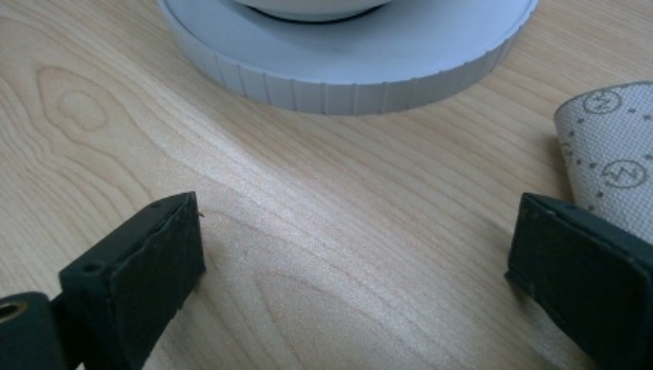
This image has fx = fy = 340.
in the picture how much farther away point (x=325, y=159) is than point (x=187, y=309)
That's about 22 mm.

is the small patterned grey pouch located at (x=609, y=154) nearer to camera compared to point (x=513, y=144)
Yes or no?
yes

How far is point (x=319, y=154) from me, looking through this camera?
Around 114 mm.

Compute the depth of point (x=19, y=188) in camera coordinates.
I'd say 108 mm.

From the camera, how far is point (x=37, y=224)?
Estimated at 102 mm.

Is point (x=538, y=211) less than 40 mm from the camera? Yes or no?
no

